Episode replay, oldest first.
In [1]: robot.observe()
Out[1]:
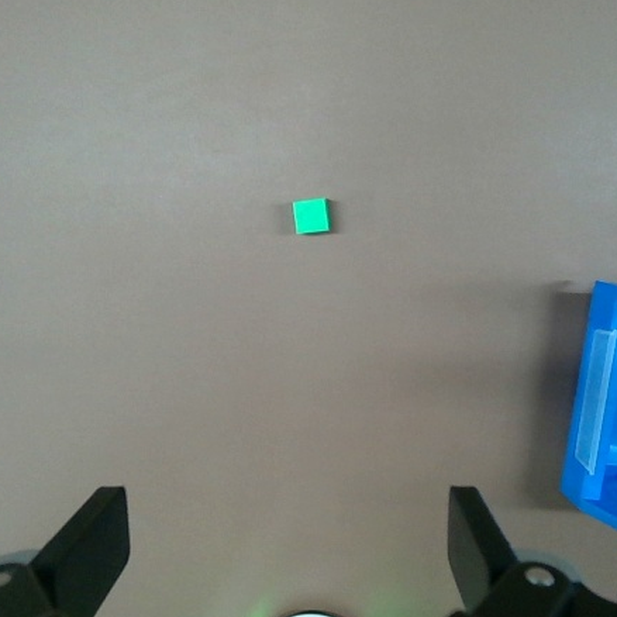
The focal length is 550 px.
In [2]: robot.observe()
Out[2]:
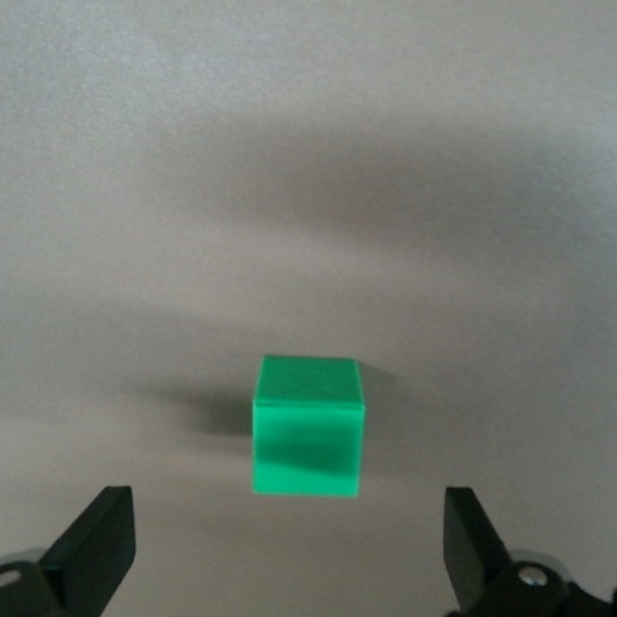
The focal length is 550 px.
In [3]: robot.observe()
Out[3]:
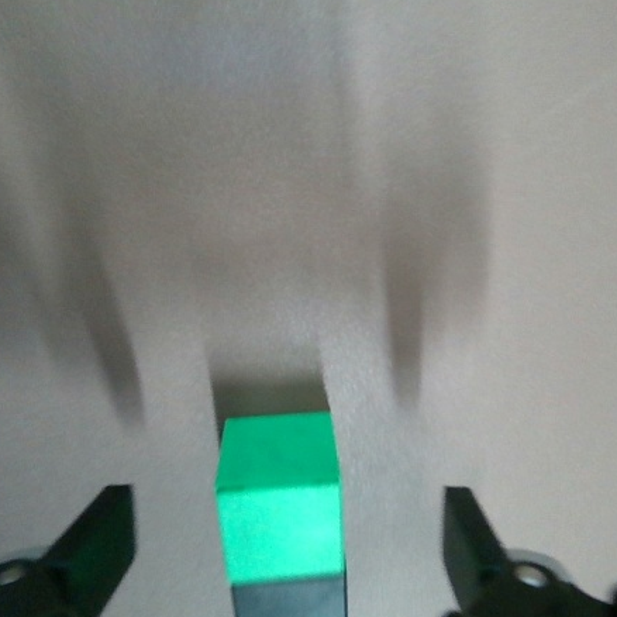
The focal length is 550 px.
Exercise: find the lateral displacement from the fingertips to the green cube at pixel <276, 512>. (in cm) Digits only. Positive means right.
-0.2

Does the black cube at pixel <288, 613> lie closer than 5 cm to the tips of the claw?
Yes

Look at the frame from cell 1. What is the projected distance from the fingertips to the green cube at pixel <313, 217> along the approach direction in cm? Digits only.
42.9

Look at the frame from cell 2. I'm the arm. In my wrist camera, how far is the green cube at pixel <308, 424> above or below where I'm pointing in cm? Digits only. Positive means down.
-3.1

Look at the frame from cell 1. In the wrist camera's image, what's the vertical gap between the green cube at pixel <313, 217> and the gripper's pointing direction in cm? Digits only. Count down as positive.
-13.1

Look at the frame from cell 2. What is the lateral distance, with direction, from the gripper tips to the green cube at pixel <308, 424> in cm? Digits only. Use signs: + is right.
0.6

